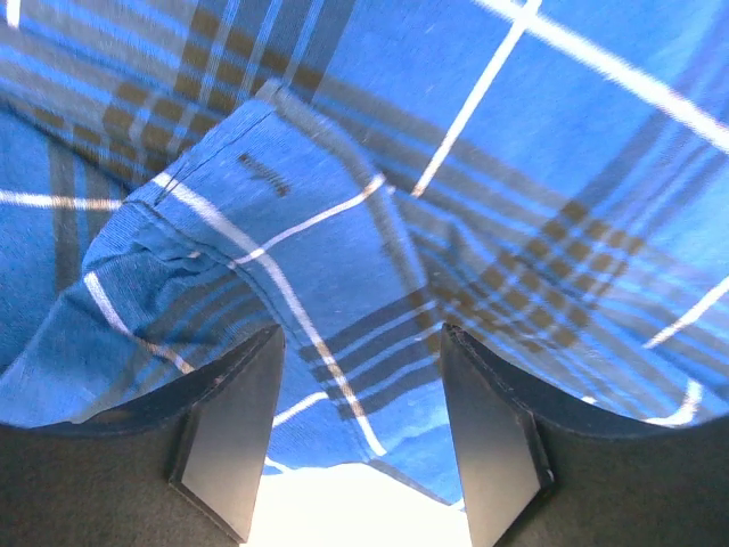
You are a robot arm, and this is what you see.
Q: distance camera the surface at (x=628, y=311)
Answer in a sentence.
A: That's 17.2cm.
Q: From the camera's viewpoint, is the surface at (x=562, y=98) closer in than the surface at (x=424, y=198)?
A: yes
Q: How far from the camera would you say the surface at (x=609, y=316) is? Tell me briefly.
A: Estimated at 17.0cm.
